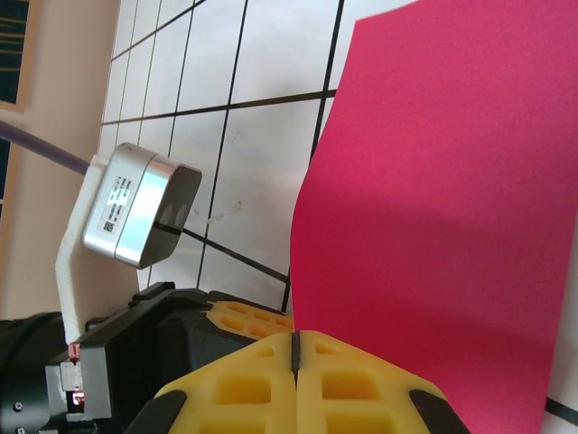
please estimate depth for the spot at pixel (529,164)
(Unit: m) Digits only.
Answer:
0.110
What is the distance between the camera and the spot at pixel (468,389)? (Unit: m) Digits only.
Answer:
0.117
Taking the spot at pixel (262,65) as the closer one, how much farther is the spot at pixel (28,209)? (Unit: m) Digits only.
Answer:
0.319
What's the 3D distance the spot at pixel (262,65) to the spot at pixel (75,174)? (Unit: m) Digits only.
Answer:
0.477
